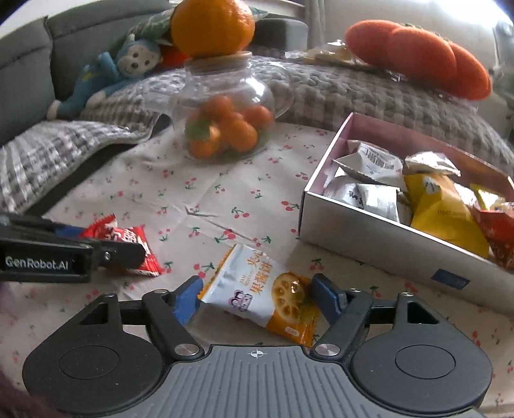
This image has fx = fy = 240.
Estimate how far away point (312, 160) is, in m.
0.264
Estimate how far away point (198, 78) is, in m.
0.229
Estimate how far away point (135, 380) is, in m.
0.041
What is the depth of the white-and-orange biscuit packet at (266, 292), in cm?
13.7
